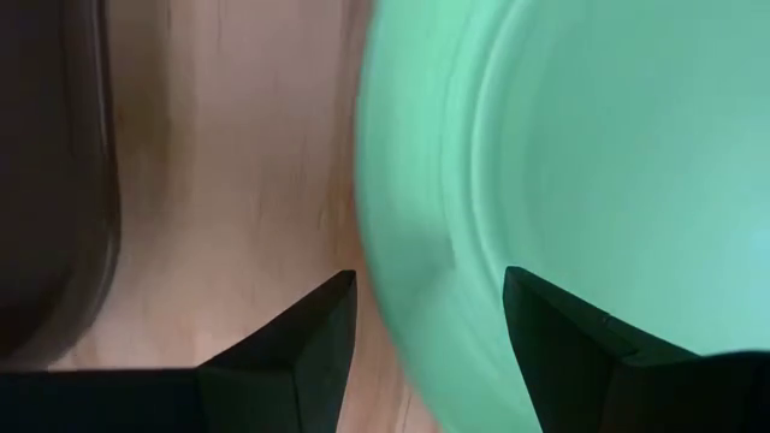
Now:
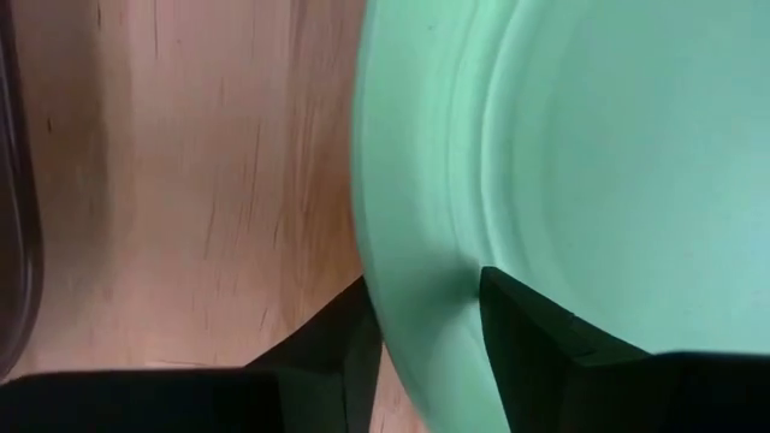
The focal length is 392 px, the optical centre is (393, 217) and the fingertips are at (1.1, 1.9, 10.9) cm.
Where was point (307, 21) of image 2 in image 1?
[357, 23]
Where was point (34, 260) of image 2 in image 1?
[113, 237]
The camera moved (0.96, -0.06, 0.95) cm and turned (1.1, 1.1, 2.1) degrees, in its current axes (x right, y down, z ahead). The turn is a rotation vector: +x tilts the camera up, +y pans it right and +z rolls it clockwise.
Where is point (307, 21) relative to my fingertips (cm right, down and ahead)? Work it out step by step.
Match in image 1: (357, 23)
Lens distortion: small
Corrected for the turn = (357, 23) rotated by (-1.1, -1.1, -2.1) degrees = (343, 33)
Disparity in x = 343 - 307 = 36 px
Pixels from centre = 343 - 393 = -50 px
Depth = (focal length · move right - pixels from centre · move ahead) / disparity = (392 · 0.96 - (-50) · 0.95) / 36 = (376.32 - (-47.5)) / 36 = 423.82 / 36 = 11.8 cm
Right of the camera = (x - centre x) · depth / focal length = (307 - 393) · 11.8 / 392 = -2.6 cm
Down from the camera = (y - centre y) · depth / focal length = (21 - 217) · 11.8 / 392 = -5.9 cm
Offset = (right, down, depth) - fingertips = (-2.6, -5.9, 11.8) - (1.1, 1.9, 10.9) = (-3.7, -7.8, 0.9) cm
Between the fingers? no
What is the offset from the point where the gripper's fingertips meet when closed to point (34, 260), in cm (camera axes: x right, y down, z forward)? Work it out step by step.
Match in image 1: (113, 237)
Lens distortion: small
Corrected for the turn = (113, 237) rotated by (-1.1, -1.1, -2.1) degrees = (102, 255)
Disparity in x = 102 - 34 = 68 px
Pixels from centre = 102 - 393 = -291 px
Depth = (focal length · move right - pixels from centre · move ahead) / disparity = (392 · 0.96 - (-291) · 0.95) / 68 = (376.32 - (-276.45)) / 68 = 652.77 / 68 = 9.6 cm
Right of the camera = (x - centre x) · depth / focal length = (34 - 393) · 9.6 / 392 = -8.8 cm
Down from the camera = (y - centre y) · depth / focal length = (260 - 217) · 9.6 / 392 = 1.1 cm
Offset = (right, down, depth) - fingertips = (-8.8, 1.1, 9.6) - (1.1, 1.9, 10.9) = (-9.9, -0.8, -1.3) cm
Between the fingers? no
